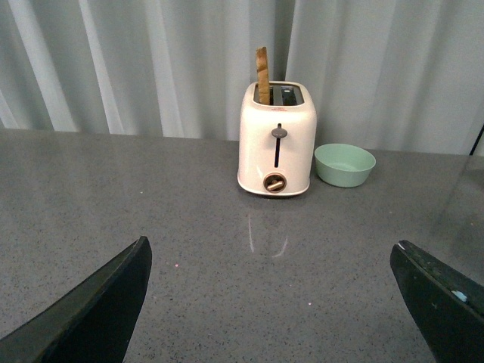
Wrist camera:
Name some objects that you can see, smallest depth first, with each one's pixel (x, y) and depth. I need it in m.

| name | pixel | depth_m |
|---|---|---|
| white toaster | [277, 139] | 0.477 |
| gray curtain | [404, 75] | 0.654 |
| green bowl | [338, 165] | 0.671 |

